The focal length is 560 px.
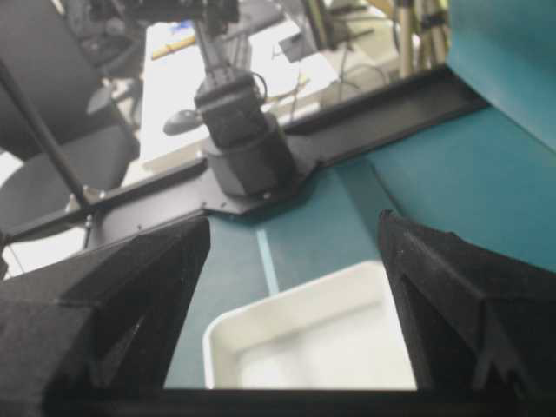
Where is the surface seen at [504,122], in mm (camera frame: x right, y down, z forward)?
(313, -138, 801)

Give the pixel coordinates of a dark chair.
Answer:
(60, 187)

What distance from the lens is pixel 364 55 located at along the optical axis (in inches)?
46.75

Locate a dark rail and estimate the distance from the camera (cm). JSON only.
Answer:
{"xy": [382, 101], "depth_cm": 93.9}

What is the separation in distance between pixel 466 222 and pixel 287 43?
2.800ft

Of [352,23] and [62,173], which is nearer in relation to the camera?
[62,173]

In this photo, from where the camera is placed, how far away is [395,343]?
1.866ft

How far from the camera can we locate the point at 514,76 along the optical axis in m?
0.769

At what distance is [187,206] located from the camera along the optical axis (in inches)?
34.61

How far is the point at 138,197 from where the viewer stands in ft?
3.129

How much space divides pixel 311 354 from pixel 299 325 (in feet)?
0.134

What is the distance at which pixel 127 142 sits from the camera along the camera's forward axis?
1728 millimetres

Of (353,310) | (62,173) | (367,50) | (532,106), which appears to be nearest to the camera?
(353,310)

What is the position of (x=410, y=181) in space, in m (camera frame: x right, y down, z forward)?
(0.173, -0.054, 0.762)

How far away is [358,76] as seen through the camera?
1154mm

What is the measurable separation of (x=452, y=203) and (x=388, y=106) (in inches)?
10.80

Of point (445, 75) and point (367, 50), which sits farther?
point (367, 50)

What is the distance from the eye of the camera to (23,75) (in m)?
1.641

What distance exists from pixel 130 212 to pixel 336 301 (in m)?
0.445
